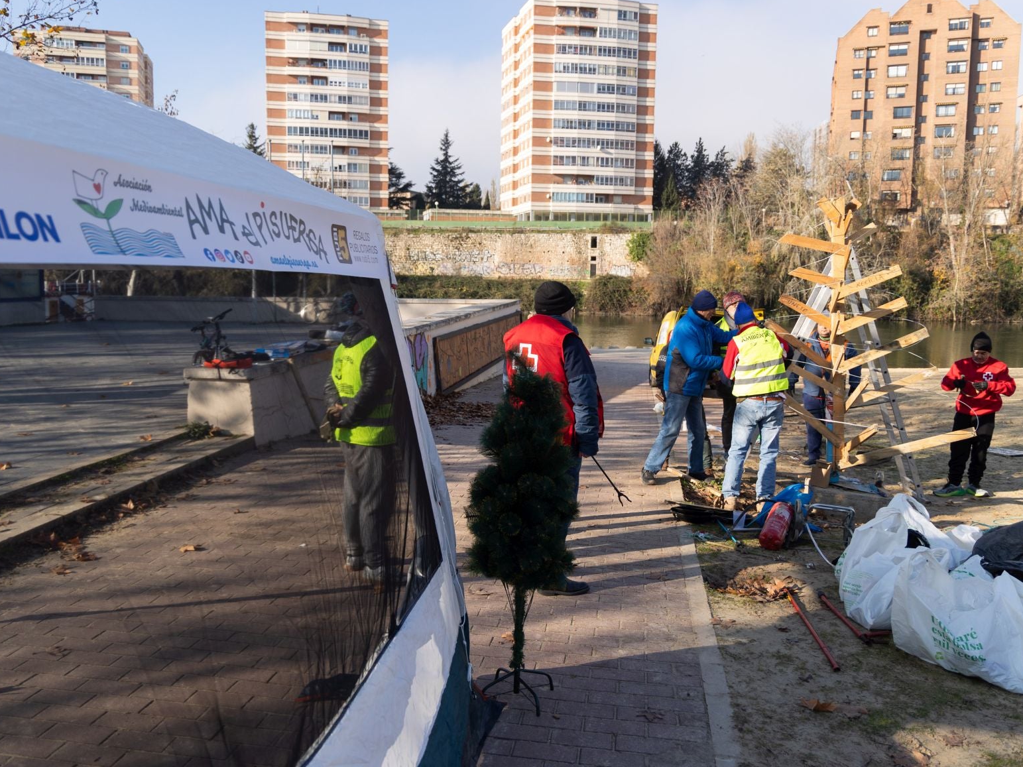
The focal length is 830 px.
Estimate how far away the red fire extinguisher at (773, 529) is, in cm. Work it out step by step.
Edge pixels: (787, 503), (768, 549)
Physical size ≈ 41.0 cm
Size in pixels = √((787 − 768)² + (549 − 503)²) = 50 px
Depth = focal length × physical size / size in pixels = 830 × 41.0 / 50 = 680.6 cm
